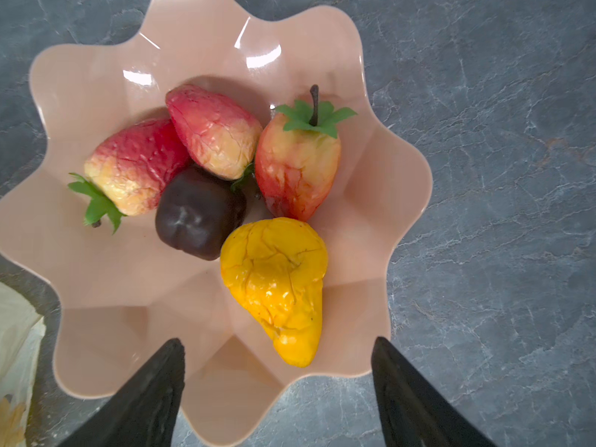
The pink bowl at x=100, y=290 appears at a camera distance of 18 cm.
The yellow-orange lumpy fruit appears at a camera distance of 14 cm.
Seen from the wrist camera, the pink bowl is offset from the fingertips by 13 cm to the left.
